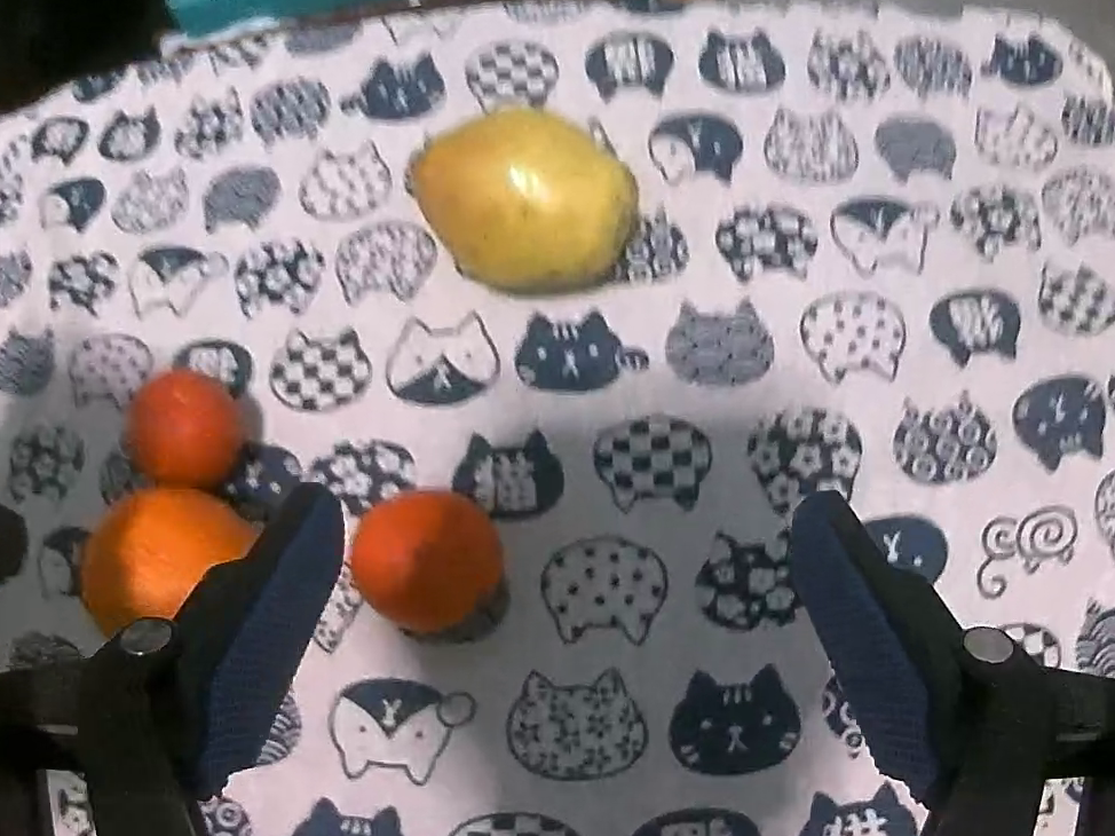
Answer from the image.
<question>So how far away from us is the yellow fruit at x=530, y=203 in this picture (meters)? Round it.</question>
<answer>Close to 0.23m.</answer>
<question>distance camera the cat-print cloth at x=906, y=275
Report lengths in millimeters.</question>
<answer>256mm or so.</answer>
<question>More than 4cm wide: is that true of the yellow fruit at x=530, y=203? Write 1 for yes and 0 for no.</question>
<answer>1</answer>
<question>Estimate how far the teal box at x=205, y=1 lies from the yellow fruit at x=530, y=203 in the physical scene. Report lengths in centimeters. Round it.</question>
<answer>The distance is about 34cm.</answer>
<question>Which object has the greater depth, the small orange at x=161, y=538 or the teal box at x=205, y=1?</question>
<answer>That would be the teal box.</answer>
